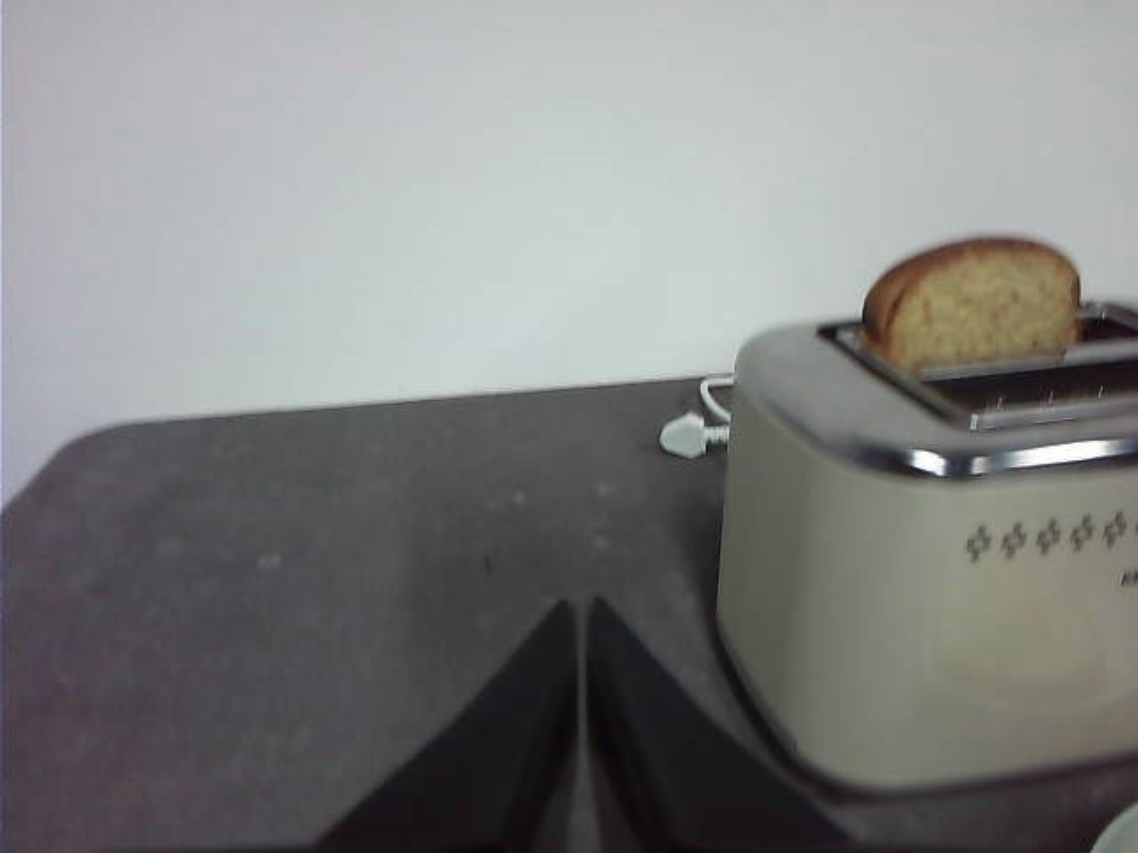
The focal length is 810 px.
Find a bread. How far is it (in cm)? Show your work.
Pixel: (989, 297)
Edge pixels: (863, 314), (1078, 288)
Size in the image = √((1078 − 863)² + (314 − 288)²) = 217 px
Actual size ≈ 9.9 cm
Distance = focal length × actual size ÷ size in the image = 810 × 9.9 ÷ 217 = 37.0 cm
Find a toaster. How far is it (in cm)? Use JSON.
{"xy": [927, 599], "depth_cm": 29.9}
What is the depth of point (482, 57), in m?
0.661
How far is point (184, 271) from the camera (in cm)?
69.1
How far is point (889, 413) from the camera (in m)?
0.307
